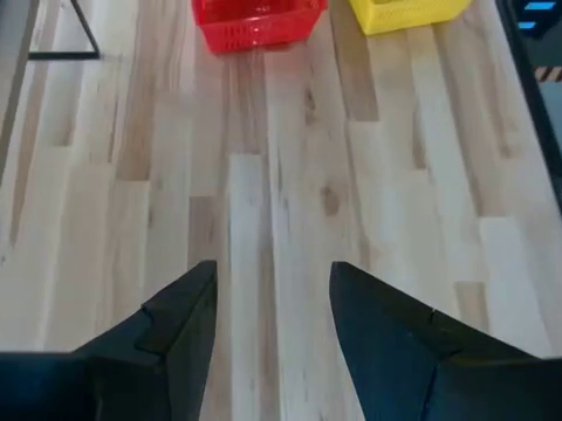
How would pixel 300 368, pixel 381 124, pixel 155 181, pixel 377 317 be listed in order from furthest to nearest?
pixel 381 124 > pixel 155 181 > pixel 300 368 > pixel 377 317

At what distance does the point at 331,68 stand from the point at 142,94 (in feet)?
0.772

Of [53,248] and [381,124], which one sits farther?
[381,124]

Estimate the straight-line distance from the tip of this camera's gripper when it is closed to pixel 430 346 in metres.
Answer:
0.053

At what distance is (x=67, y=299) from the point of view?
0.356 m

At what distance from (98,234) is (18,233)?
84 mm

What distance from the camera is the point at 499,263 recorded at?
0.416 meters

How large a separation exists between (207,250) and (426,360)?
0.340 meters

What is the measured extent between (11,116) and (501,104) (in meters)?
0.523

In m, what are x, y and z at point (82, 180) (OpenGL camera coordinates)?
(-0.218, 0.033, -0.397)

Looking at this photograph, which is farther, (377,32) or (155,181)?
(377,32)

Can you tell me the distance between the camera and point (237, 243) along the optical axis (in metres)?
0.394

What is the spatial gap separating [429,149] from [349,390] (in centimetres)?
27.9

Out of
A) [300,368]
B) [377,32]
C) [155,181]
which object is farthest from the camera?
[377,32]

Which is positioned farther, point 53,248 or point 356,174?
point 356,174

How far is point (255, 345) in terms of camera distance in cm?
36.3

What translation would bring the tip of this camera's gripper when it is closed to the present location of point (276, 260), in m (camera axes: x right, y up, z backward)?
(-0.005, -0.031, -0.283)

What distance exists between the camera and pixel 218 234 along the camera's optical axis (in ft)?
1.295

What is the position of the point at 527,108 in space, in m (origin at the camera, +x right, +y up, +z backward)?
(0.299, 0.125, -0.489)

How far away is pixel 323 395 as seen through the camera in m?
0.359

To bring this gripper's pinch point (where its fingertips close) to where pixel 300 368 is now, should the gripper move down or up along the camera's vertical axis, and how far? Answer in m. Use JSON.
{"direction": "down", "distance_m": 0.131}

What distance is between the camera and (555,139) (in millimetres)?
476

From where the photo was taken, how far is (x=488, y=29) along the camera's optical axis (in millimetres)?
529

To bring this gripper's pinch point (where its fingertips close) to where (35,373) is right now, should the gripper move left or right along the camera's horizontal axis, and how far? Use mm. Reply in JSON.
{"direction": "left", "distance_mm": 22}

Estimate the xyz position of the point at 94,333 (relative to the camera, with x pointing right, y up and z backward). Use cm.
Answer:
(-18.1, -12.0, -34.9)

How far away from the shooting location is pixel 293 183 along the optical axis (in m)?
0.423

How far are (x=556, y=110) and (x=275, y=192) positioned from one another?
0.364 meters
